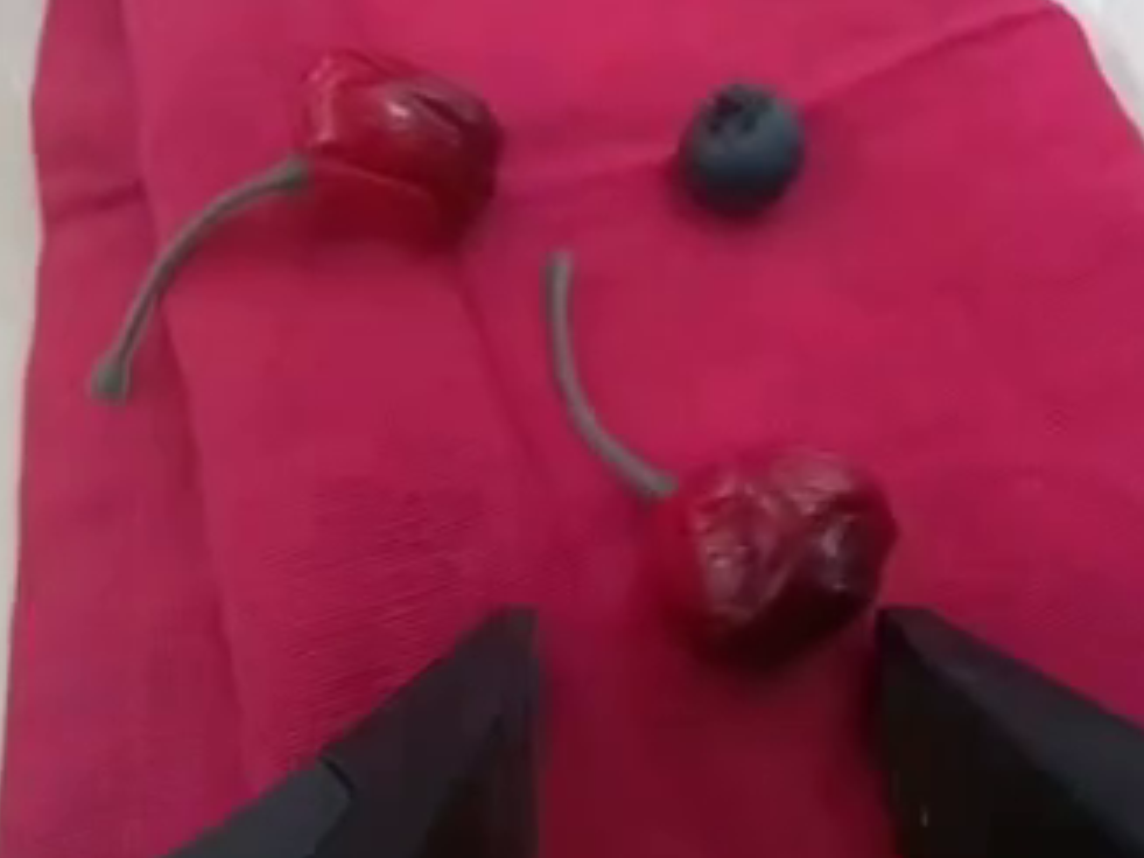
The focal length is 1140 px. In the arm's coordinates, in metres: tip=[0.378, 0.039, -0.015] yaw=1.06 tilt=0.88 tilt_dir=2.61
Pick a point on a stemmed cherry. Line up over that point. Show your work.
Stemmed cherry: pixel (771, 548)
Going straight down, the gripper lands at: (708, 645)
Error right in the picture ~ 0.006 m
Error up in the picture ~ 0.007 m
Picture right, in the arm's axes = (cos(yaw), sin(yaw)) = (cos(1.06), sin(1.06)) = (0.489, 0.872)
Picture up, in the arm's axes = (-sin(yaw), cos(yaw)) = (-0.872, 0.489)
Move = error right * picture right + error up * picture up = 0.006 * (0.489, 0.872) + 0.007 * (-0.872, 0.489) = (-0.003, 0.009) m
Target = tip + move = (0.378, 0.039) + (-0.003, 0.009) = (0.375, 0.048) m
Distance to move = sqrt((-0.003)**2 + 0.009**2) = 0.009 m
Lined up before moving (within 0.02 m)? 0.009 < 0.02, so yes
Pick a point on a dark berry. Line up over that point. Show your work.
Dark berry: pixel (739, 148)
Going straight down, the gripper lands at: (708, 645)
Error right in the picture ~ 0.006 m
Error up in the picture ~ 0.059 m
Picture right, in the arm's axes = (cos(yaw), sin(yaw)) = (cos(1.06), sin(1.06)) = (0.489, 0.872)
Picture up, in the arm's axes = (-sin(yaw), cos(yaw)) = (-0.872, 0.489)
Move = error right * picture right + error up * picture up = 0.006 * (0.489, 0.872) + 0.059 * (-0.872, 0.489) = (-0.049, 0.034) m
Target = tip + move = (0.378, 0.039) + (-0.049, 0.034) = (0.329, 0.073) m
Distance to move = sqrt((-0.049)**2 + 0.034**2) = 0.060 m
Lined up before moving (within 0.02 m)? 0.060 >= 0.02, so no
